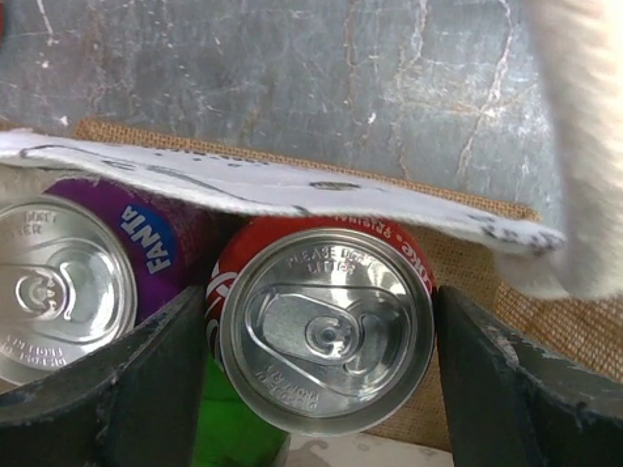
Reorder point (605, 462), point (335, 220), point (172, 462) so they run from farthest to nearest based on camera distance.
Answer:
1. point (335, 220)
2. point (172, 462)
3. point (605, 462)

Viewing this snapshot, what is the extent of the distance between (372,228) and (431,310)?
27mm

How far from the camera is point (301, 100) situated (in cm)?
23.6

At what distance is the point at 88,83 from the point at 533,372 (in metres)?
0.23

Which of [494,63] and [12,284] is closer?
[12,284]

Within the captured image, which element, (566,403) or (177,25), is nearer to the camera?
(566,403)

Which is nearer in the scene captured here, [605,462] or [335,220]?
[605,462]

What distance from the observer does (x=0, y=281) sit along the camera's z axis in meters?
0.14

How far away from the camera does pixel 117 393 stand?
8.1 centimetres

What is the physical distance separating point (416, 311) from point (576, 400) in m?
0.06

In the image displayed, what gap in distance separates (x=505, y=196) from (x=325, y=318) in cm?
14.2

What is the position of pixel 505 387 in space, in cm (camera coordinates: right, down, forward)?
(3.3, 2.6, 8.5)

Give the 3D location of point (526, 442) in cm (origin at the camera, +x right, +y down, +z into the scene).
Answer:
(3.3, 3.2, 7.7)

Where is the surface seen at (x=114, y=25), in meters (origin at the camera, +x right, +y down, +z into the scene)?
(-0.090, -0.095, 0.235)

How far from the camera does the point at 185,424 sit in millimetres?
115

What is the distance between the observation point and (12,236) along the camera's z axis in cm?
13.7

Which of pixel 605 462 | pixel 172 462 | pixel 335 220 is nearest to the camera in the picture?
pixel 605 462

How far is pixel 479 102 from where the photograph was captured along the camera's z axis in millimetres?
231

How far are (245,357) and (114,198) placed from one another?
0.06 metres

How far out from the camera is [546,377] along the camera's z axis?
0.270 feet

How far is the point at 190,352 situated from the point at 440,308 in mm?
65

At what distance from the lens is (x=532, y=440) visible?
0.245ft

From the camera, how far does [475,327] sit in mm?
107
